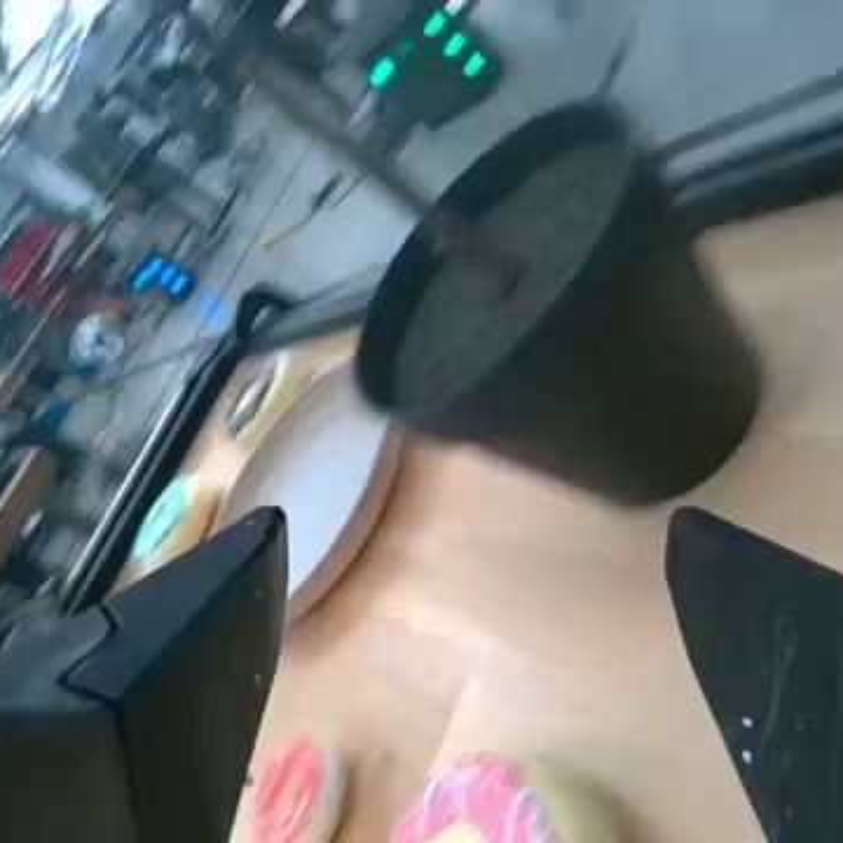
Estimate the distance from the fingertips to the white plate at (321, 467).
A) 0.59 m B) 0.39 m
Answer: B)
